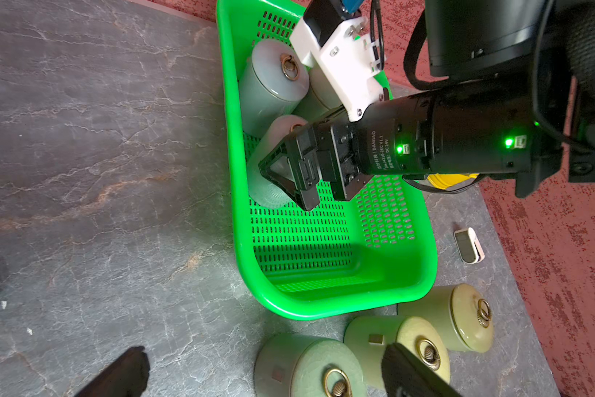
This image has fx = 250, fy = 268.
Right now, the green basket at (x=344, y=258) is 0.297 m from the gripper tips.
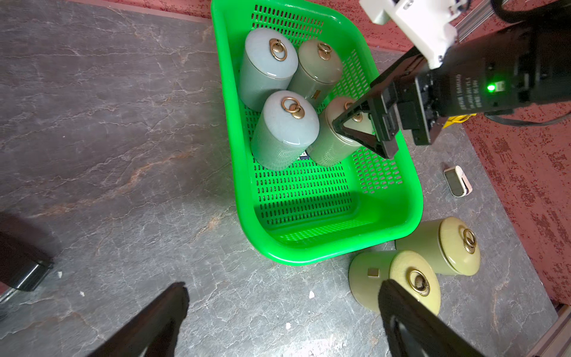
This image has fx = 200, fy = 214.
Right now, the bright green rectangular plastic basket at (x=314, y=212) is 0.239 m from the gripper tips.
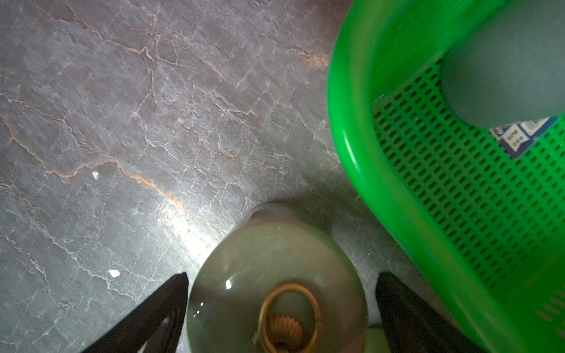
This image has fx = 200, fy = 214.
Right now, the bright green plastic basket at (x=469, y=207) is 0.182 m from the gripper tips.
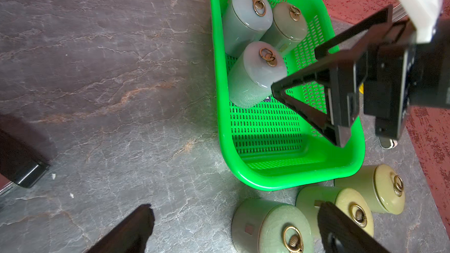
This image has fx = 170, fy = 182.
Right now, the greenish canister at (x=271, y=229) is 0.133 m from the gripper tips.
